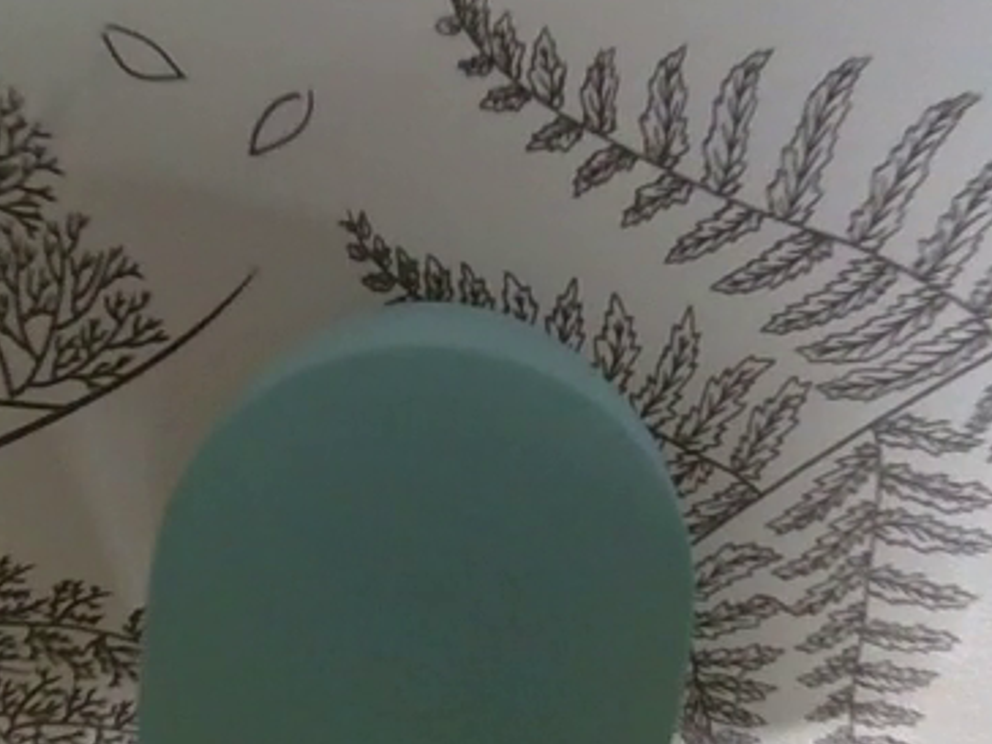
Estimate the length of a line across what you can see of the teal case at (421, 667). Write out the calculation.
Physical span ≈ 3.9 cm
Edge pixels: (143, 638), (682, 695)
Span in the image = sqrt((682 - 143)^2 + (695 - 638)^2) = 542 px
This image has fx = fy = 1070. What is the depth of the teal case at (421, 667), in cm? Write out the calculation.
Distance from the camera = focal length * physical span / span in the image = 1070 * 3.9 / 542 = 7.7 cm
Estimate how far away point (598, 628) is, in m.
0.076
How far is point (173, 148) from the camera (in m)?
0.089
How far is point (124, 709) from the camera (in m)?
0.106
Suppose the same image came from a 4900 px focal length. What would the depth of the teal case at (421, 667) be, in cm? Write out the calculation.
Distance from the camera = focal length * physical span / span in the image = 4900 * 3.9 / 542 = 35.3 cm
